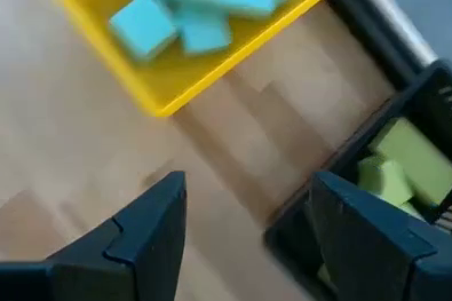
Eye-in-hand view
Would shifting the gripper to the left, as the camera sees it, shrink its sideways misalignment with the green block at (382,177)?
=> no
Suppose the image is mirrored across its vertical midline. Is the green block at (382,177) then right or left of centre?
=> left
